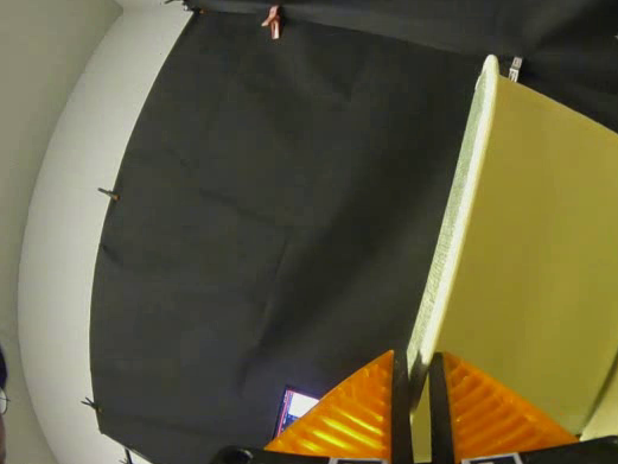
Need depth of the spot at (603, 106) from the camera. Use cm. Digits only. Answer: 68.2
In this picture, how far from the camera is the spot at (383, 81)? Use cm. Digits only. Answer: 92.9
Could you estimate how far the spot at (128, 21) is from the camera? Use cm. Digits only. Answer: 179.0
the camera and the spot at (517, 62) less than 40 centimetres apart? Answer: no
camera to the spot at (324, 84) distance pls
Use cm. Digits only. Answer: 99.1
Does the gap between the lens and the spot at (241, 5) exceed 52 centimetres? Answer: yes
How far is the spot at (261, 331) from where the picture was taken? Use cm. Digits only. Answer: 96.6
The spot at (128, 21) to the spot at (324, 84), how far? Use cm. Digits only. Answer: 167.2
